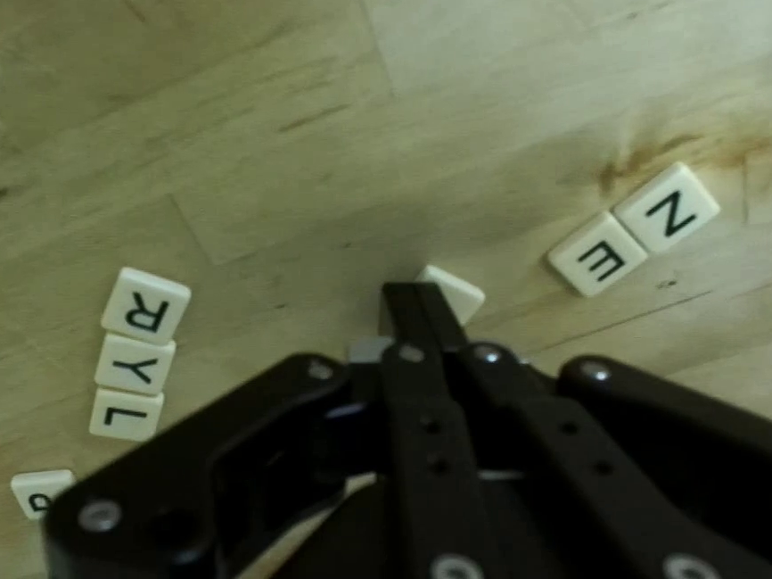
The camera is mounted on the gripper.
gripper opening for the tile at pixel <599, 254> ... 0.018 metres
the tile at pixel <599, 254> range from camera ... 0.168 metres
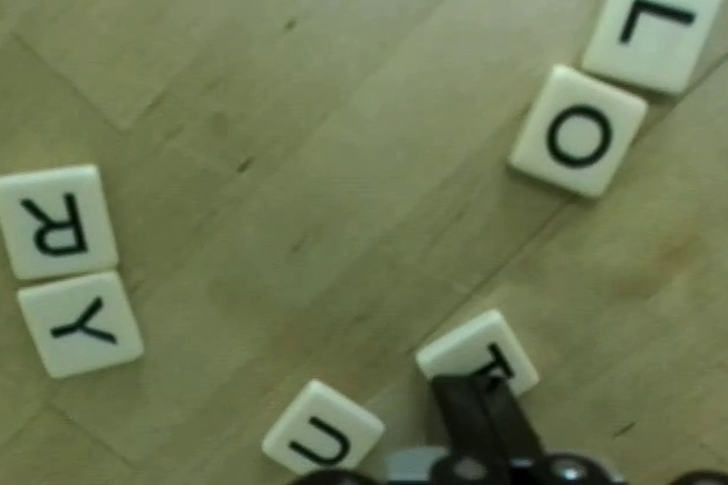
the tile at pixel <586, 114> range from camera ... 0.150 metres
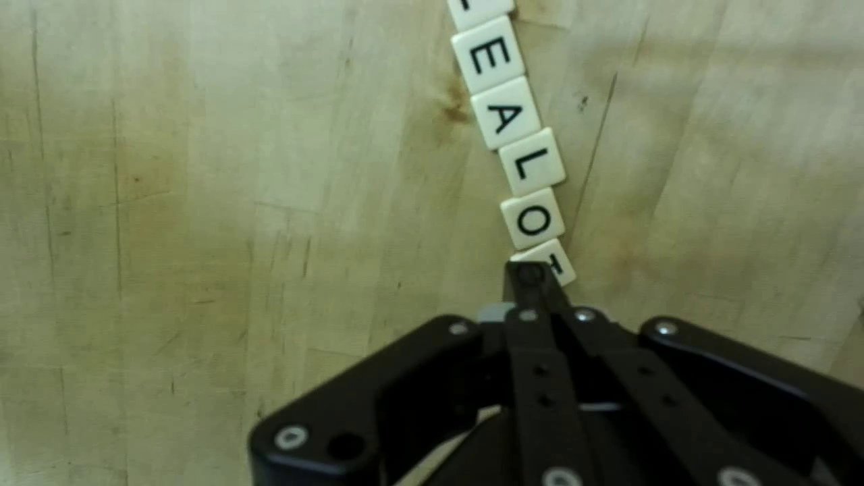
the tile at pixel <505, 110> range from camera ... 0.161 metres
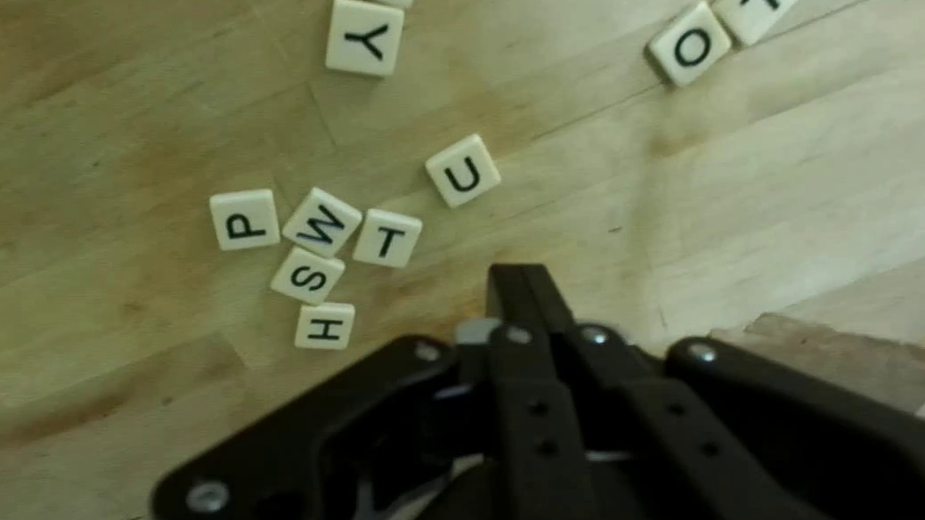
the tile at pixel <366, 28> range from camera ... 0.172 metres
